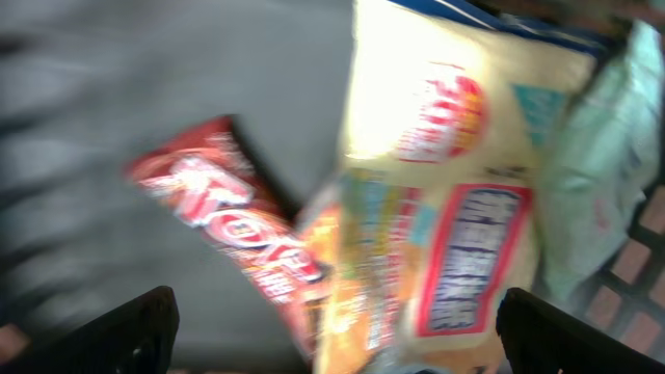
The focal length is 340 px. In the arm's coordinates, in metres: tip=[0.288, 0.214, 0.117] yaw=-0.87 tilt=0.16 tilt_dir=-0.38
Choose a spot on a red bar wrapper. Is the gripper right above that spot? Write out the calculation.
Red bar wrapper: at (197, 175)
Where the gripper would land: (309, 182)
Error right in the image ≈ -0.053 m
Error up in the image ≈ 0.012 m
Image right, in the arm's axes = (cos(yaw), sin(yaw)) = (cos(-0.87), sin(-0.87)) = (0.645, -0.764)
Image up, in the arm's axes = (-sin(yaw), cos(yaw)) = (0.764, 0.645)
Move = error right · image right + error up · image up = -0.053 · (0.645, -0.764) + 0.012 · (0.764, 0.645) = (-0.025, 0.048) m
New position = tip + move = (0.288, 0.214) + (-0.025, 0.048) = (0.263, 0.262) m
Length of the move = √((-0.025)² + 0.048²) = 0.054 m
Lined up (within 0.02 m)? 0.054 ≥ 0.02, so no
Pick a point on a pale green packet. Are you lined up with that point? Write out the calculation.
Pale green packet: at (601, 156)
Where the gripper would land: (309, 182)
Error right in the image ≈ 0.120 m
Error up in the image ≈ 0.028 m
Image right, in the arm's axes = (cos(yaw), sin(yaw)) = (cos(-0.87), sin(-0.87)) = (0.645, -0.764)
Image up, in the arm's axes = (-sin(yaw), cos(yaw)) = (0.764, 0.645)
Move = error right · image right + error up · image up = 0.120 · (0.645, -0.764) + 0.028 · (0.764, 0.645) = (0.099, -0.074) m
New position = tip + move = (0.288, 0.214) + (0.099, -0.074) = (0.387, 0.140) m
Length of the move = √(0.099² + (-0.074)²) = 0.124 m
Lined up (within 0.02 m)? 0.124 ≥ 0.02, so no
